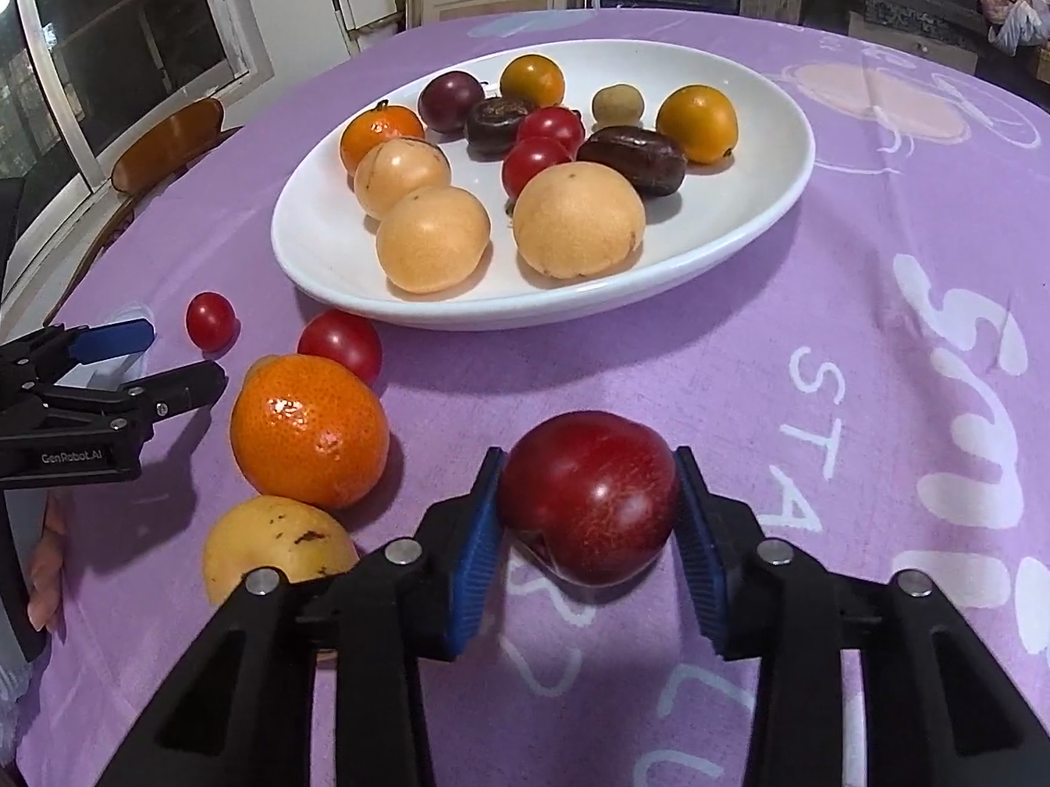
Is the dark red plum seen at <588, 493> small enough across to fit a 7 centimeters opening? yes
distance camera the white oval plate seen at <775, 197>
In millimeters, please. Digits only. 150
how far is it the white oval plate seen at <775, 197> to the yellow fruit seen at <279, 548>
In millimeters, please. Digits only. 177
